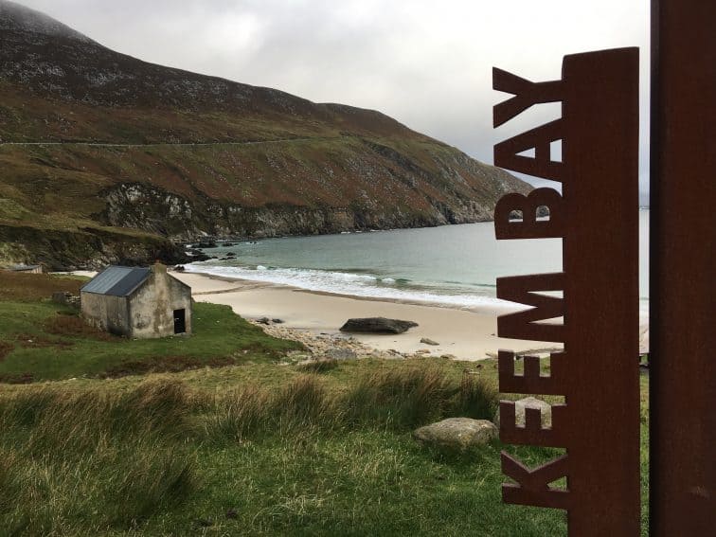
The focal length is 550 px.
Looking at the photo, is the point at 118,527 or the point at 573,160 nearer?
the point at 573,160

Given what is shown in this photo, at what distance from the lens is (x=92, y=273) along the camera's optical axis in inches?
1918

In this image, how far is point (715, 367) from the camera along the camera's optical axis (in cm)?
188

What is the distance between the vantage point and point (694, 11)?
1.83 meters

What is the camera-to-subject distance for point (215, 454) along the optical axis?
16.5 ft

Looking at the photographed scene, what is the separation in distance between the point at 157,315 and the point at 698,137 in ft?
68.4

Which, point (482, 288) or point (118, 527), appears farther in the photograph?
point (482, 288)

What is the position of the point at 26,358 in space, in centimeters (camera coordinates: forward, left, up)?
(1658, 1002, -272)

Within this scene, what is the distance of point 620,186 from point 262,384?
9.17 metres

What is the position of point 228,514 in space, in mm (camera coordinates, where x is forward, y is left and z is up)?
(3879, 913, -1739)

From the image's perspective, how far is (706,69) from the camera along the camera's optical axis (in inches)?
72.1

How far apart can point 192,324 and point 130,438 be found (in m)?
18.1

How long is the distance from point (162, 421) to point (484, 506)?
3.34 meters

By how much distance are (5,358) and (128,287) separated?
16.4ft

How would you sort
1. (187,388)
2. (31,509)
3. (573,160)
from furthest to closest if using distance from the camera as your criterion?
(187,388) → (31,509) → (573,160)

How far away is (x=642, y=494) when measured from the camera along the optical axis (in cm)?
442

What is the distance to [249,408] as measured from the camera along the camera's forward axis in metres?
5.79

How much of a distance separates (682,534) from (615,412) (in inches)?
18.3

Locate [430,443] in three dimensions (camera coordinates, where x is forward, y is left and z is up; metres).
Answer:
(5.29, -0.70, -1.69)

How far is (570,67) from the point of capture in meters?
1.94

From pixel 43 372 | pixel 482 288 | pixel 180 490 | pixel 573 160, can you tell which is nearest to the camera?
pixel 573 160

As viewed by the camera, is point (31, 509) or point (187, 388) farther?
point (187, 388)

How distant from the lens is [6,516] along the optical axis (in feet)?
10.7
